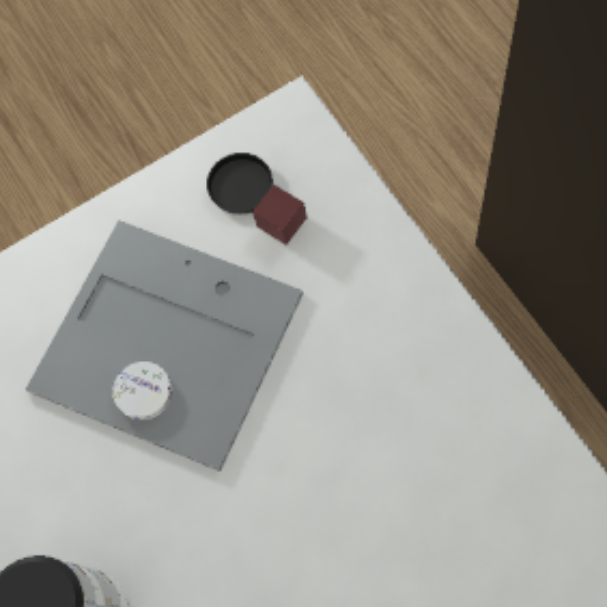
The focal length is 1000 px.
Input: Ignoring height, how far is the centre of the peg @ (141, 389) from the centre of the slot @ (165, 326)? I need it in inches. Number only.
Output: 2.3
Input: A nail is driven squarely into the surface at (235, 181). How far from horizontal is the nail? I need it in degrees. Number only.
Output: 90
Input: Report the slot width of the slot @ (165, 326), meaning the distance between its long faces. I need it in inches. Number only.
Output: 1.7
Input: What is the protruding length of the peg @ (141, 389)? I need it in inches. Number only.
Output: 0.4
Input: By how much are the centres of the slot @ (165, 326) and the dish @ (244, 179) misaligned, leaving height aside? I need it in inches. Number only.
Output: 5.7
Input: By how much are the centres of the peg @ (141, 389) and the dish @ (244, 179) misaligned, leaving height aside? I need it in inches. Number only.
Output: 7.9
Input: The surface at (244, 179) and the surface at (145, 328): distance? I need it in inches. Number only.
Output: 6.2
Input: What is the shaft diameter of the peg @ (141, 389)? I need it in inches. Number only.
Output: 1.8
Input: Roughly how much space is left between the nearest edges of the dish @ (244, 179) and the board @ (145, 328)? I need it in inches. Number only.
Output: 1.7
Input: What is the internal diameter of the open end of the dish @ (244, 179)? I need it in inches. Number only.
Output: 2.2
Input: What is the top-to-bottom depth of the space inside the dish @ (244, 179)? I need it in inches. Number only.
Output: 0.3
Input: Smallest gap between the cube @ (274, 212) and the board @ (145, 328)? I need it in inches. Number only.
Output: 1.4
